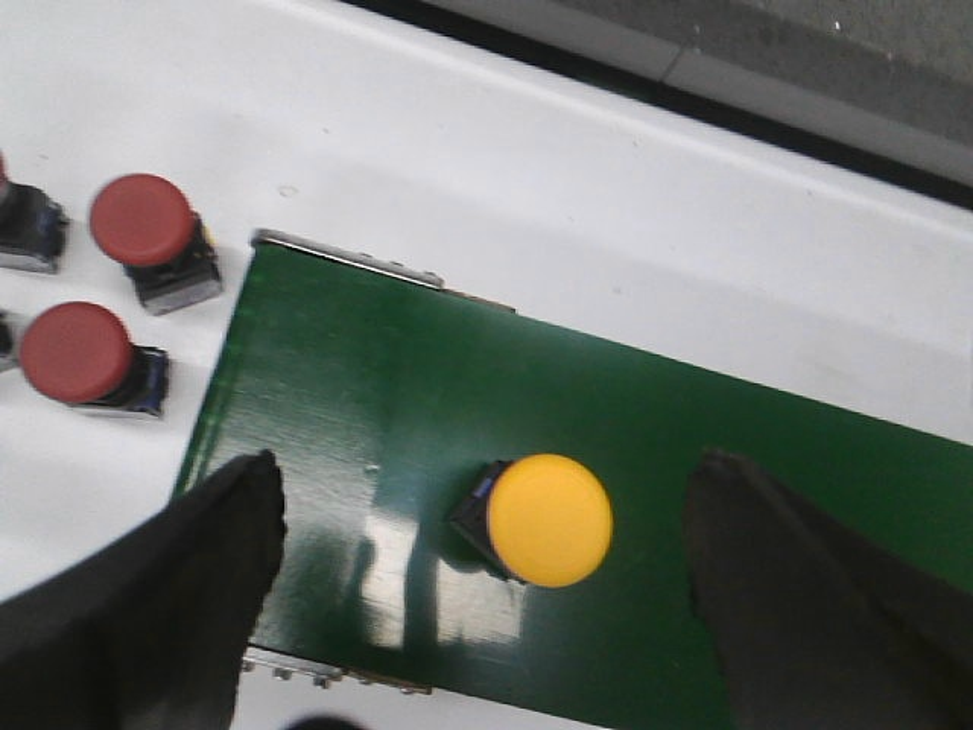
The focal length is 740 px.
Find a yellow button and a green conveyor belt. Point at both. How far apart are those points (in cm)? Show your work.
Yellow button: at (549, 510), depth ~ 20.6 cm
Green conveyor belt: at (383, 387), depth ~ 29.6 cm
Difference in the image plane ~ 6.4 cm
Depth difference = 29.6 - 20.6 = 9.0 cm
Straight-line distance = sqrt(difference in the image plane**2 + depth difference**2) = sqrt(6.4**2 + 9.0**2) = 11.0 cm
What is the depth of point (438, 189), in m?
0.40
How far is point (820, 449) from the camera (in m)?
0.32
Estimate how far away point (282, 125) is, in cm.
38.8
